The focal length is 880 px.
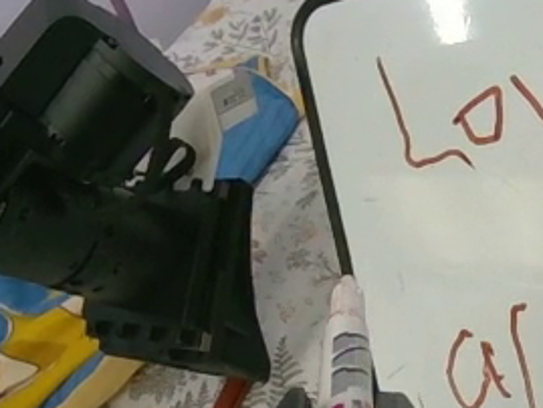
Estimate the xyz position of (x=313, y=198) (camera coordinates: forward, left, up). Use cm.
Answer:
(60.8, -3.0, 0.3)

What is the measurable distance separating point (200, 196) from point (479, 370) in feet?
0.540

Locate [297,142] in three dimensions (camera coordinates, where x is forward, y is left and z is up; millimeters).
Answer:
(666, -21, 45)

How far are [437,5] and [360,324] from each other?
19.5 cm

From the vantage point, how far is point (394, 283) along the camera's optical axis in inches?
15.11

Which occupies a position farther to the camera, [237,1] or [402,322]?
[237,1]

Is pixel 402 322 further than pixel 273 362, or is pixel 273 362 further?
pixel 273 362

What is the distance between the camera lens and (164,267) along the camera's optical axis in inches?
16.84

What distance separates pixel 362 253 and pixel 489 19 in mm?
116

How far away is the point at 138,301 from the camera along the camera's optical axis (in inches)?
16.86

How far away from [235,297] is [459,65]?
0.183m

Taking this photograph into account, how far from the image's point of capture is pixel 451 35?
1.121ft

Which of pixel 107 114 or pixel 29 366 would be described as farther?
pixel 29 366

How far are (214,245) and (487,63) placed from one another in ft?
0.567

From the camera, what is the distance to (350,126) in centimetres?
37.8

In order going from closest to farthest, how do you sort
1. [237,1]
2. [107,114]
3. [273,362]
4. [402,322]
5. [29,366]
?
[107,114] → [402,322] → [273,362] → [29,366] → [237,1]

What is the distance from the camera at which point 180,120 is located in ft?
1.458

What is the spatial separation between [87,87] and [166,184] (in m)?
0.096

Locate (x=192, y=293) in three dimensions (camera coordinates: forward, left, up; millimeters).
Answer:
(433, 38, -45)

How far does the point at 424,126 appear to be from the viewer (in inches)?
14.08

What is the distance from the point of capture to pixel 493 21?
0.331 m

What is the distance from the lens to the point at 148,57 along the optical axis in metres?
0.360

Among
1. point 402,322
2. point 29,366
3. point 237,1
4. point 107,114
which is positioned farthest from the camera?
point 237,1
